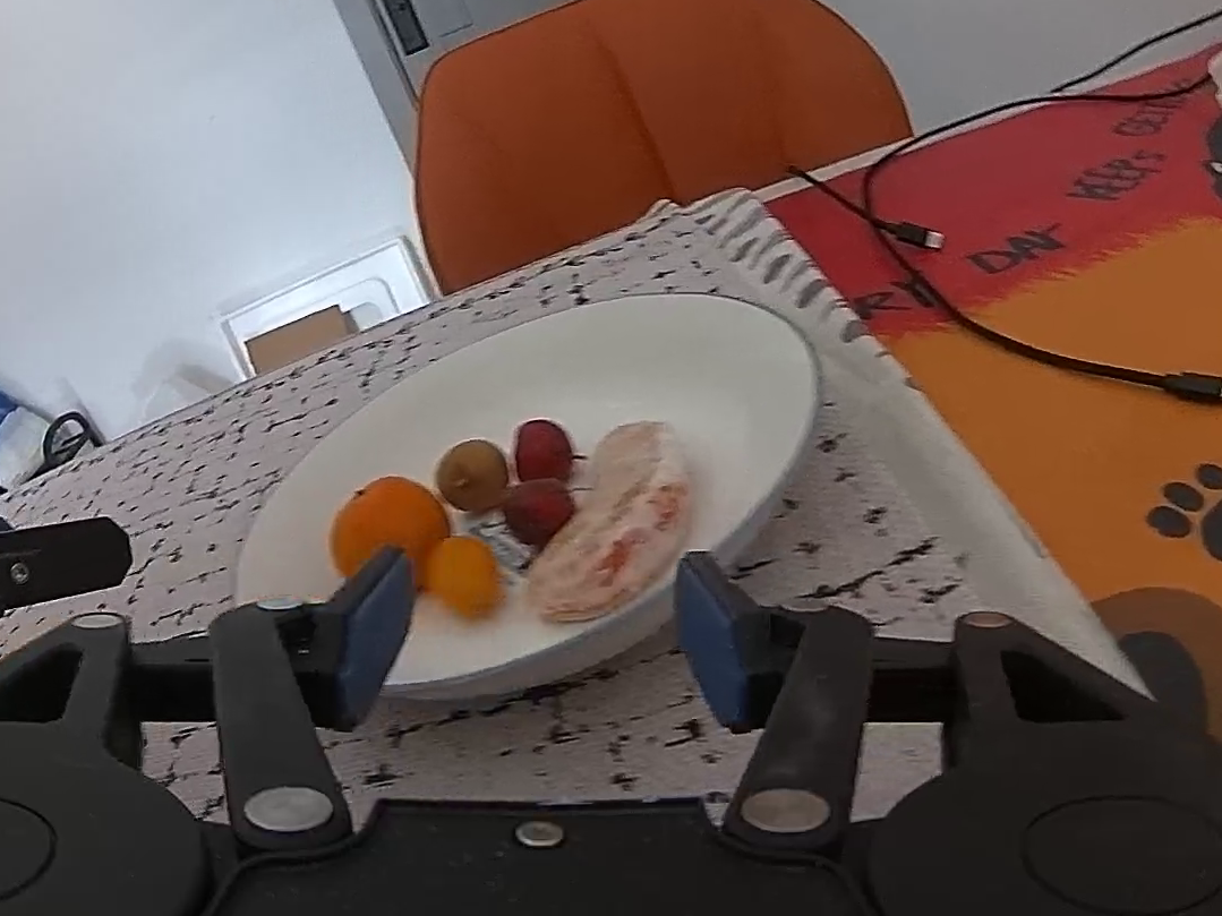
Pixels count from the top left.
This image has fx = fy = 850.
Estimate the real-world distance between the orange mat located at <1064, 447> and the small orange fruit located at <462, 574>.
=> 0.192 meters.
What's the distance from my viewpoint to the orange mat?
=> 0.226 meters.
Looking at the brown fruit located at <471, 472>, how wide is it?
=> 0.027 meters.
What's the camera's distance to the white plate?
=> 0.285 meters.
